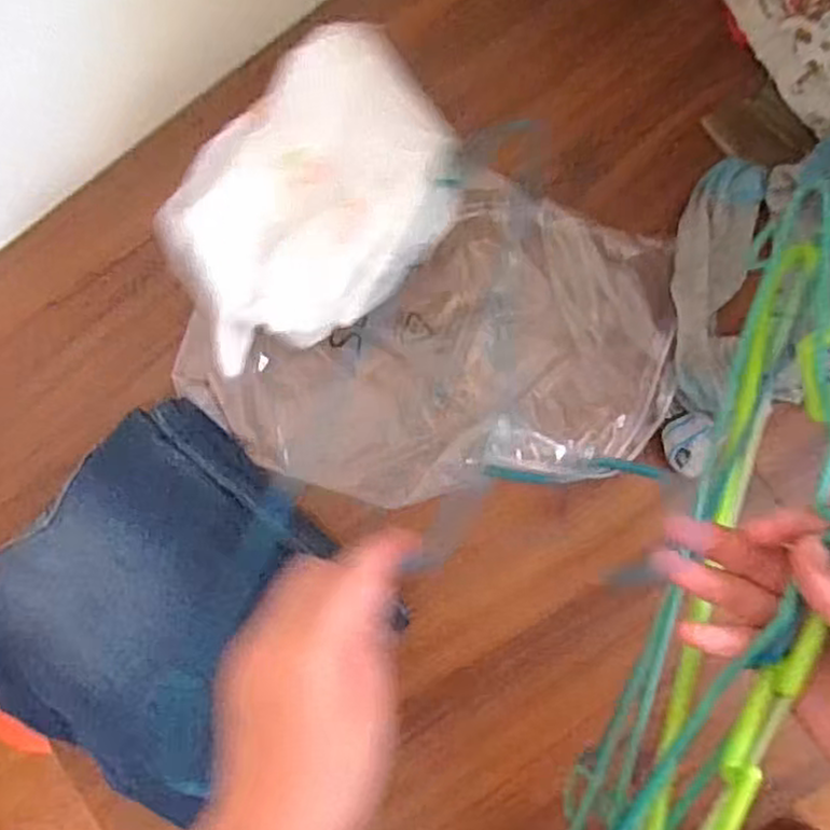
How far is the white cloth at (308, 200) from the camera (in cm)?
53.9
